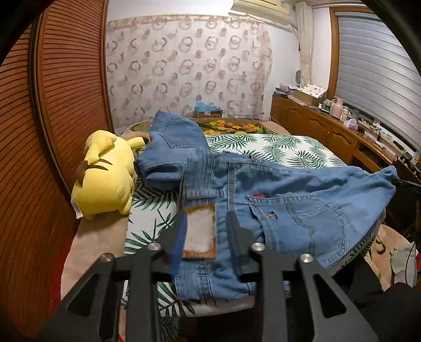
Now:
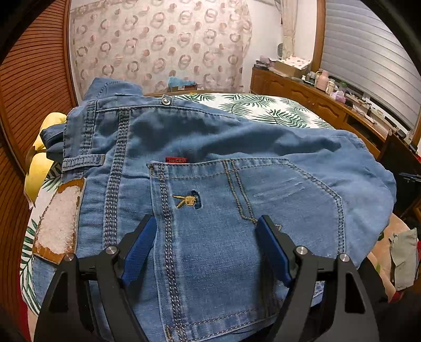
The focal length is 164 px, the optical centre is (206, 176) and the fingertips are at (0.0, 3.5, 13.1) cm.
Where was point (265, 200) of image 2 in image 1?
[305, 216]
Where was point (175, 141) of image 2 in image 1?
[257, 184]
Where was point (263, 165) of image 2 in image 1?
[302, 199]
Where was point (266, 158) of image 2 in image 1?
[303, 195]
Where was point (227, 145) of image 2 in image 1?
[284, 187]
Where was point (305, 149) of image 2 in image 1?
[323, 186]
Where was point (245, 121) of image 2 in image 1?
[291, 172]
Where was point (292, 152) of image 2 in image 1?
[316, 189]
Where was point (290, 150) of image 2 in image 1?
[315, 188]
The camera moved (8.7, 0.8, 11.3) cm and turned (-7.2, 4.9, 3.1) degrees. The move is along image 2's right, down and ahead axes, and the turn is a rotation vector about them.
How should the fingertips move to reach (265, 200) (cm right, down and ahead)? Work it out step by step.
Match in image 1: (305, 216)
Lens distortion: too large to triangulate
Depth by eye: about 11.9 cm
Right of the camera: about 4.5 cm
Down from the camera: about 1.8 cm
Offset = (right, down, depth) - fingertips = (4.5, 1.8, 11.9) - (0.0, 3.5, 13.1) = (4.5, -1.7, -1.2) cm
Between the fingers? no
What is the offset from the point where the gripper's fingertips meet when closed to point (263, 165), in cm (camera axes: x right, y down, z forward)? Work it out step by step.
Match in image 1: (302, 199)
Lens distortion: too large to triangulate
Depth by eye: about 13.8 cm
Right of the camera: about 5.0 cm
Down from the camera: about -1.0 cm
Offset = (right, down, depth) - fingertips = (5.0, -1.0, 13.8) - (0.0, 3.5, 13.1) = (5.0, -4.5, 0.7) cm
Between the fingers? no
